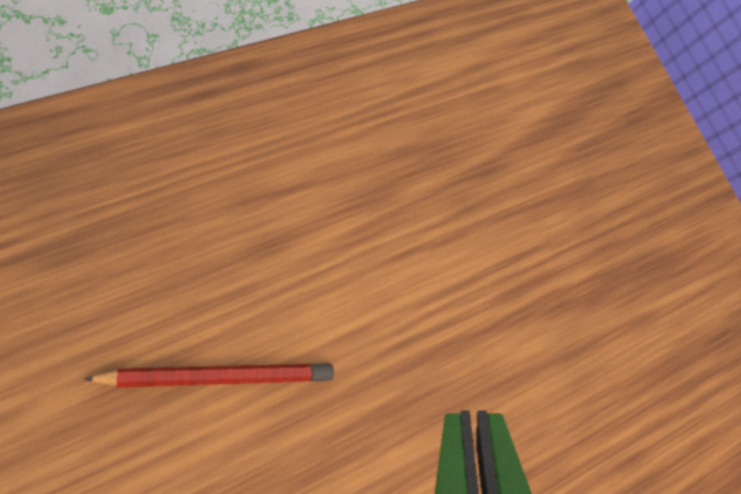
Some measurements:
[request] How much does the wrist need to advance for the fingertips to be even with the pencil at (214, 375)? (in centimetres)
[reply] roughly 22.9 centimetres
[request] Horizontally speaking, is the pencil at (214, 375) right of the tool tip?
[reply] no
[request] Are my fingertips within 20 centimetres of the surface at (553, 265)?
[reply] no
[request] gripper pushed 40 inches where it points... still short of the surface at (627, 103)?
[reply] no
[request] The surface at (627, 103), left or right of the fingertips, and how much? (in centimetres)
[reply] right 13.9 centimetres
